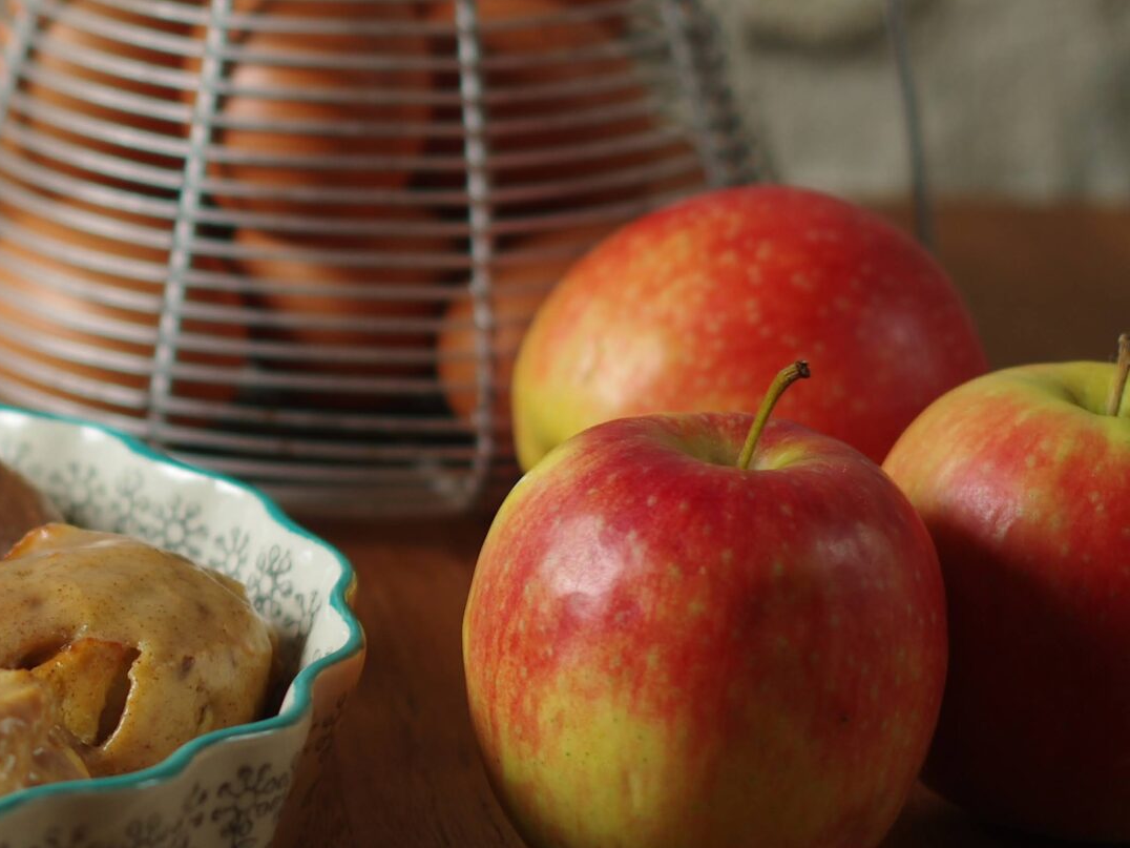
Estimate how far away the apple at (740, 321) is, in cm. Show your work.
Edges: (513, 372), (986, 354)
Physical size ≈ 8.3 cm
Size in the image = √((986 - 513)² + (372 - 354)²) = 473 px
Focal length ≈ 5580 px
Distance = focal length × physical size / size in the image = 5580 × 8.3 / 473 = 97.9 cm
